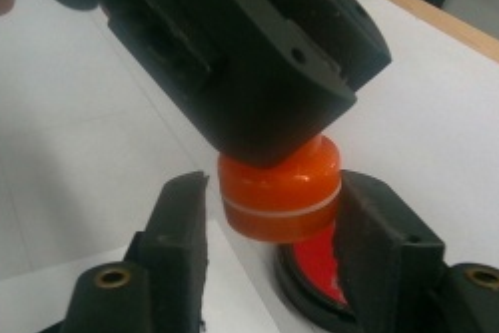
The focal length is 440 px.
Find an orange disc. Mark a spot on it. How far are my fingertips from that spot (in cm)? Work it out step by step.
Where the fingertips would meet: at (267, 208), depth ≈ 11.2 cm
Orange disc: at (278, 198), depth ≈ 9.4 cm
Ahead = object depth - fingertip depth = 9.4 - 11.2 = -1.8 cm
Right of the fingertips ≈ 0.1 cm
Down from the fingertips ≈ -0.3 cm
Straight-line distance = sqrt(ahead^2 + right^2 + down^2) = sqrt((-1.8)^2 + 0.1^2 + (-0.3)^2) = 1.8 cm
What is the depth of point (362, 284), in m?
0.087
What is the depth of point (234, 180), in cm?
9.6
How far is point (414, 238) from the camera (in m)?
0.075
